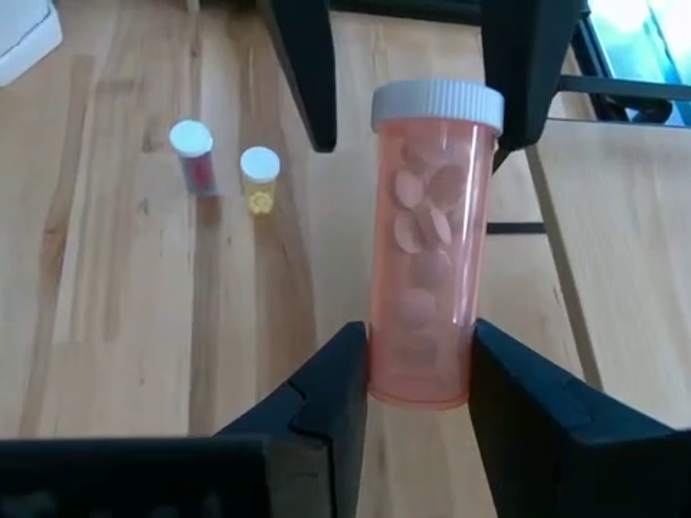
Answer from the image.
Check whether the distance from the camera to the surface at 59,278 is below 20 cm. Answer yes or no.
No
Nearer to camera: the surface at 455,307, or the surface at 340,426?
The surface at 340,426 is nearer the lens.
Which is the closer of the two, the surface at 192,49 or the surface at 220,241?
That would be the surface at 220,241.
